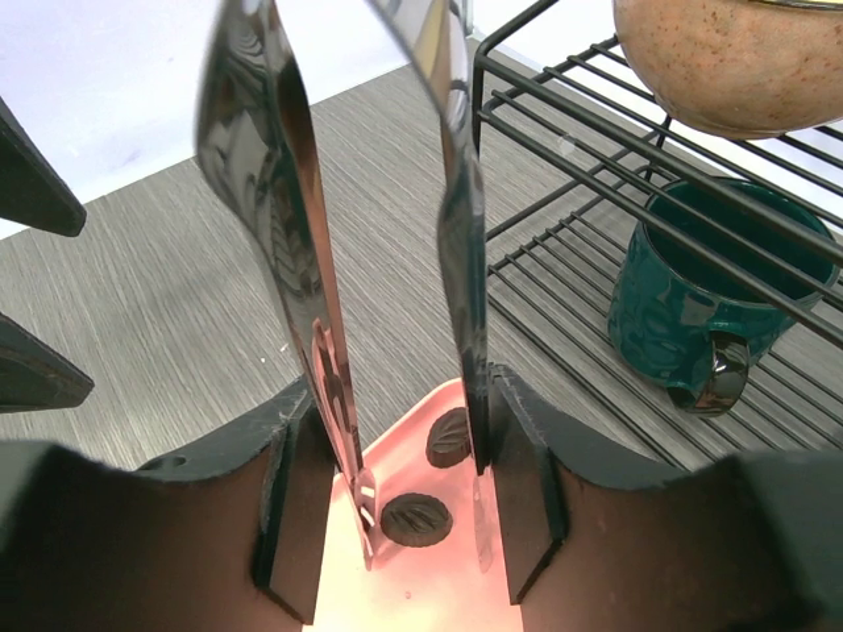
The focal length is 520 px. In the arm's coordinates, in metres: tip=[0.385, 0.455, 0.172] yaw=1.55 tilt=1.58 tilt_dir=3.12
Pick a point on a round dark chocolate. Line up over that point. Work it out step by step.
Round dark chocolate: pixel (416, 520)
Going straight down, the gripper lands at: (427, 527)
Gap right in the picture: about -0.005 m
Gap up in the picture: about 0.004 m
Picture right, in the arm's axes = (cos(yaw), sin(yaw)) = (cos(1.55), sin(1.55)) = (0.021, 1.000)
Picture up, in the arm's axes = (-sin(yaw), cos(yaw)) = (-1.000, 0.021)
Move = gap right * picture right + gap up * picture up = -0.005 * (0.021, 1.000) + 0.004 * (-1.000, 0.021) = (-0.004, -0.005) m
New position = tip + move = (0.385, 0.455) + (-0.004, -0.005) = (0.381, 0.450) m
Length of the move = sqrt((-0.004)^2 + (-0.005)^2) = 0.006 m
Lined up already (within 0.02 m)? 0.006 < 0.02, so yes
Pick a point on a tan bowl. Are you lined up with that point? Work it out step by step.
Tan bowl: pixel (739, 69)
Going straight down, the gripper lands at: (427, 527)
Gap right in the picture: about 0.110 m
Gap up in the picture: about 0.091 m
Picture right, in the arm's axes = (cos(yaw), sin(yaw)) = (cos(1.55), sin(1.55)) = (0.021, 1.000)
Picture up, in the arm's axes = (-sin(yaw), cos(yaw)) = (-1.000, 0.021)
Move = gap right * picture right + gap up * picture up = 0.110 * (0.021, 1.000) + 0.091 * (-1.000, 0.021) = (-0.089, 0.112) m
New position = tip + move = (0.385, 0.455) + (-0.089, 0.112) = (0.296, 0.567) m
Length of the move = sqrt((-0.089)^2 + 0.112^2) = 0.143 m
Lined up (within 0.02 m)? 0.143 >= 0.02, so no
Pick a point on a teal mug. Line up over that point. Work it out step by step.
Teal mug: pixel (689, 328)
Going straight down, the gripper lands at: (427, 527)
Gap right in the picture: about 0.126 m
Gap up in the picture: about 0.070 m
Picture right, in the arm's axes = (cos(yaw), sin(yaw)) = (cos(1.55), sin(1.55)) = (0.021, 1.000)
Picture up, in the arm's axes = (-sin(yaw), cos(yaw)) = (-1.000, 0.021)
Move = gap right * picture right + gap up * picture up = 0.126 * (0.021, 1.000) + 0.070 * (-1.000, 0.021) = (-0.067, 0.127) m
New position = tip + move = (0.385, 0.455) + (-0.067, 0.127) = (0.318, 0.582) m
Length of the move = sqrt((-0.067)^2 + 0.127^2) = 0.144 m
Lined up already (within 0.02 m)? 0.144 >= 0.02, so no
